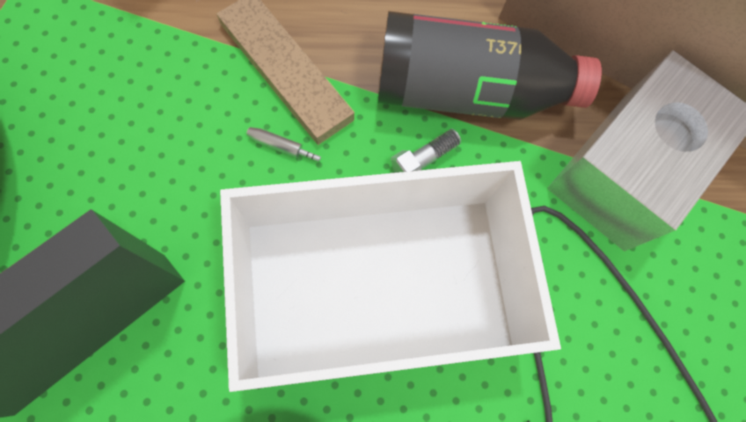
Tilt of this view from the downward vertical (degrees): 17
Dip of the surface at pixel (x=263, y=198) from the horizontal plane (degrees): 89
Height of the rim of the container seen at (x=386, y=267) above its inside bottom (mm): 57
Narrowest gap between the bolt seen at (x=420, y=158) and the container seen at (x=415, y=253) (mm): 10
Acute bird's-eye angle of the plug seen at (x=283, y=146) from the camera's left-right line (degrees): 22
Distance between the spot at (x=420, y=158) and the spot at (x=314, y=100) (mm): 75
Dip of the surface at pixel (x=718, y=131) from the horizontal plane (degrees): 0
